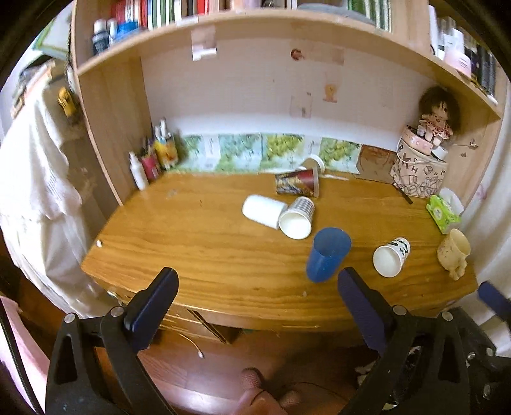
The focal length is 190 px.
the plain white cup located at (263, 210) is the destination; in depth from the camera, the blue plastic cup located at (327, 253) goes farther
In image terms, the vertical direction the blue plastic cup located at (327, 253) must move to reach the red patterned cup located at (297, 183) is up.
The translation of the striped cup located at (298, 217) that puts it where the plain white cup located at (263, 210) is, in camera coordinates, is 7.3 cm left, 1.4 cm up and 2.7 cm forward.
